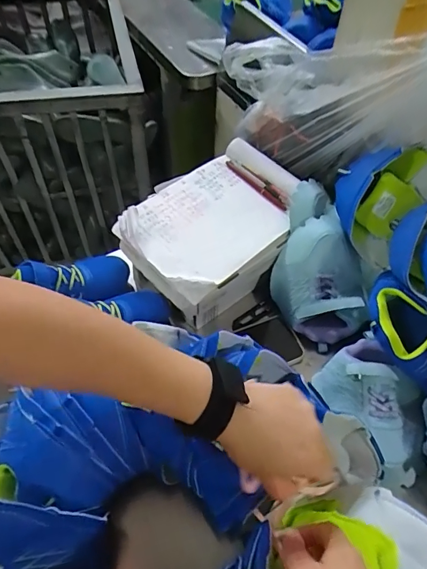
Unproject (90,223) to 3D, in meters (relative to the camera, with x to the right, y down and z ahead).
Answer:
(-0.394, -0.196, 1.348)

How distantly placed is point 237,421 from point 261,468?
4.5cm

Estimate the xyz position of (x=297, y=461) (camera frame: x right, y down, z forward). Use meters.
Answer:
(0.063, 0.134, 0.318)

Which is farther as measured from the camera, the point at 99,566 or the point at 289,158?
the point at 289,158

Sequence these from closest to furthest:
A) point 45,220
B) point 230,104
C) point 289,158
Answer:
point 289,158, point 230,104, point 45,220

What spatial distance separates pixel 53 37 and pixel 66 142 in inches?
21.17

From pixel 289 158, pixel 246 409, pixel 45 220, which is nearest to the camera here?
pixel 246 409

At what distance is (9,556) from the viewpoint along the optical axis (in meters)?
0.36

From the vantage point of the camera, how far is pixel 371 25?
0.65 metres

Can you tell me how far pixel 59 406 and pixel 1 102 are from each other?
830 millimetres

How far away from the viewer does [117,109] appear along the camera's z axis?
1.03m

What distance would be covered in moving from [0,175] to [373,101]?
1037 millimetres

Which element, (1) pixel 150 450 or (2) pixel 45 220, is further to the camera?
(2) pixel 45 220

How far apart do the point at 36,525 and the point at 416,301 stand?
479 mm

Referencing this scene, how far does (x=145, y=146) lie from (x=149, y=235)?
24.14 inches

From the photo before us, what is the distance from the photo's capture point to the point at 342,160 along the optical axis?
64.4cm

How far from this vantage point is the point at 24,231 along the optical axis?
4.332 ft

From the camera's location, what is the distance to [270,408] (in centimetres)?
32.5

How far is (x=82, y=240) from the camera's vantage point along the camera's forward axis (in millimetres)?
1440

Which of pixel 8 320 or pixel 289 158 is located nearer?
pixel 8 320

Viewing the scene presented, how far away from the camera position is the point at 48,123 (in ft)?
3.46

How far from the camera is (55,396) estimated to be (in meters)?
0.44

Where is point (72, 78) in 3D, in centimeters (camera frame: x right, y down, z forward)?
(-41.8, -61.2, 124.7)
